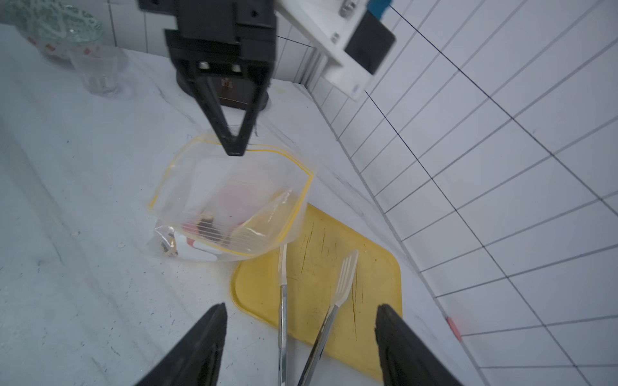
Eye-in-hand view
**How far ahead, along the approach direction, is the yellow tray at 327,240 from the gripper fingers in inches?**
~11.1 inches

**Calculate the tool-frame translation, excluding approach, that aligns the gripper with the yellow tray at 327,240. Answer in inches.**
1.9 inches right / 7.2 inches down

